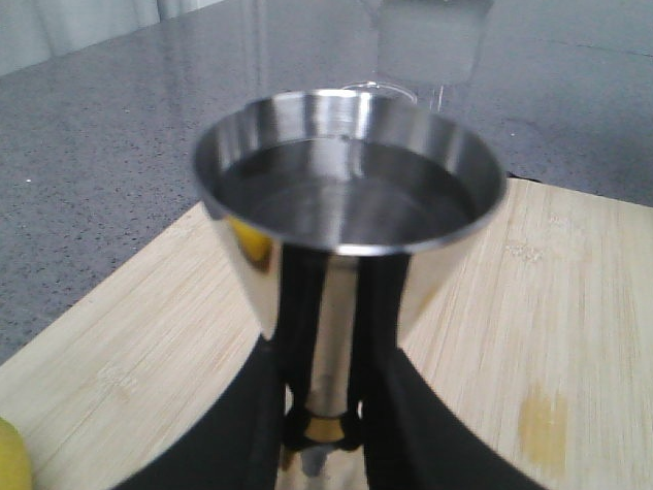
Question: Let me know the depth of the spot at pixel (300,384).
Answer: 9.0 cm.

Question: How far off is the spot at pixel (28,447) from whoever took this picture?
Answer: 18.3 cm.

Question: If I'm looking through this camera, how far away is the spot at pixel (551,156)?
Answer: 42.2 cm.

